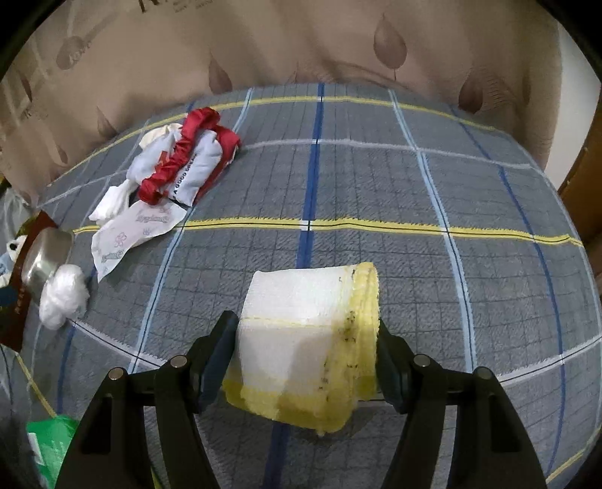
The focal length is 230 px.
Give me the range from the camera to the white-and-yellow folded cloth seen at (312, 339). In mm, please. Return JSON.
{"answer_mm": 88}
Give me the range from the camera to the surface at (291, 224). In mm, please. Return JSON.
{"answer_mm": 161}
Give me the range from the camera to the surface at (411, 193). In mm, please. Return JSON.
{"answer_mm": 167}
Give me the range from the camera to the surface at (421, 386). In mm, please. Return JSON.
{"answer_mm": 62}
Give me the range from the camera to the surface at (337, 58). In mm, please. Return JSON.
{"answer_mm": 243}
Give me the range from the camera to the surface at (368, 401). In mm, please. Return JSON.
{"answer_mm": 96}
